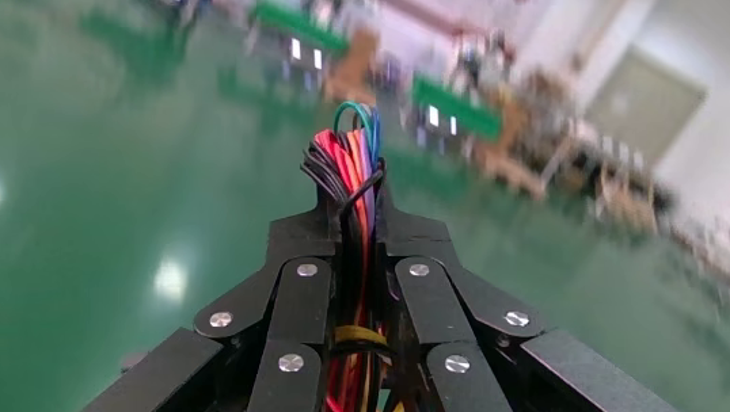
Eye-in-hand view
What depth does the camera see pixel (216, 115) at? About 3177mm
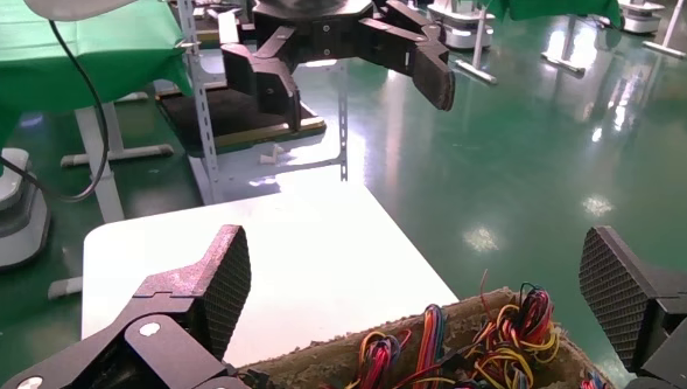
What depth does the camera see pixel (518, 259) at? About 1790mm
